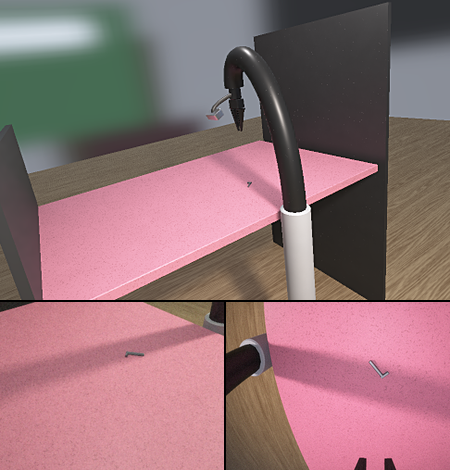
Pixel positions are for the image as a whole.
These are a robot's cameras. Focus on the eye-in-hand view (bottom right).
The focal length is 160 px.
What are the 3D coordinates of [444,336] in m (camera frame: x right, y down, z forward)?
(0.191, -0.098, 0.235)

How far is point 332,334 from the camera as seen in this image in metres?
0.287

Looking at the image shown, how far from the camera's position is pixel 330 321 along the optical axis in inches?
10.92

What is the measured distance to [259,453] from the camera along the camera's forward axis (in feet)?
6.344

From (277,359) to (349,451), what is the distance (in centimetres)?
30.7

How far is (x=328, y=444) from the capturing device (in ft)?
1.388

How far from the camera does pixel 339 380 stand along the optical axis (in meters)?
0.326

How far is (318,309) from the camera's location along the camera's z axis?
271mm

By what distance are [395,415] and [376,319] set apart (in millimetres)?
211

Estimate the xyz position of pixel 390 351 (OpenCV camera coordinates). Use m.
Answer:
(0.095, -0.065, 0.275)

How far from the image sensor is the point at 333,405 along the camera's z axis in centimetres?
35.7

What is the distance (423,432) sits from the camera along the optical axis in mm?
339

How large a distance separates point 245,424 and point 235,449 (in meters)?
0.914

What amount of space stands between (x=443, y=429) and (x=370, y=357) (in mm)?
265
